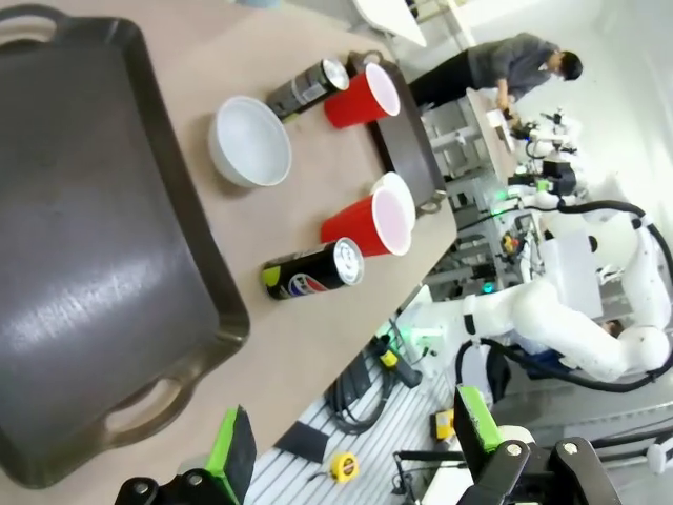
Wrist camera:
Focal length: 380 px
Query: Find the depth of point 203,281. Measure in m. Tell me briefly.
Result: Maybe 0.402 metres.
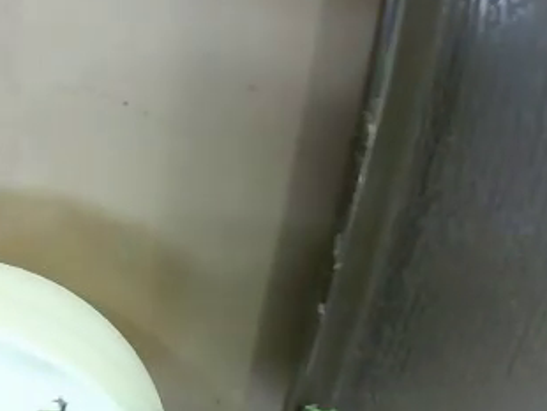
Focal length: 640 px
Query: Find the depth of point 113,288. Measure in m. Tell me briefly.
Result: Maybe 0.166 metres.
